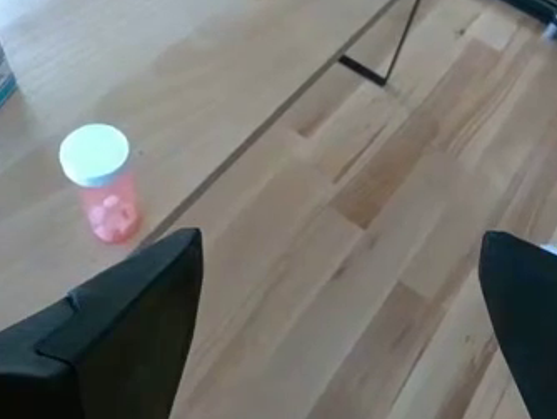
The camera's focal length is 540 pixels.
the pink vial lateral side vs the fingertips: left
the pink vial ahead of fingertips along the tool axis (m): 0.10
